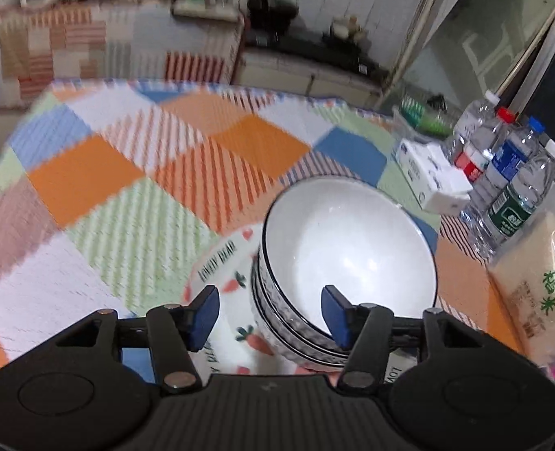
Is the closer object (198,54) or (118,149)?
(118,149)

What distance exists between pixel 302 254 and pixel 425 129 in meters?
0.495

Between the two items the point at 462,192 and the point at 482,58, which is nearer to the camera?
the point at 462,192

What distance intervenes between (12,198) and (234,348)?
1.022 ft

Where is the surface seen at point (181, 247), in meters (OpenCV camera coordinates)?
(-0.097, 0.022, 0.296)

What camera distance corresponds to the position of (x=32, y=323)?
193 millimetres

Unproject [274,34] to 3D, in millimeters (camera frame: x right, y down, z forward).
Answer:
(-5, -848, 1167)

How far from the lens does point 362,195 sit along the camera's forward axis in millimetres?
203

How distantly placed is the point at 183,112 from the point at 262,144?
144mm

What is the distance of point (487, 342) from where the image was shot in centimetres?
6.7

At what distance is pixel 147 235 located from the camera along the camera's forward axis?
292 mm

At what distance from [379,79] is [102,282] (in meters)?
1.507

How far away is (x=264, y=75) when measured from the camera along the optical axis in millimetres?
1226

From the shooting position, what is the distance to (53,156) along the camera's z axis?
31.9 cm

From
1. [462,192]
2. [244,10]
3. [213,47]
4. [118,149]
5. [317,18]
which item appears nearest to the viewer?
[118,149]

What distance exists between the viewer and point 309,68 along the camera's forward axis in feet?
4.088

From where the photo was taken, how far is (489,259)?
420 millimetres

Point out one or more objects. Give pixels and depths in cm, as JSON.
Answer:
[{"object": "white tissue pack", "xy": [434, 177], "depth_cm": 44.5}]
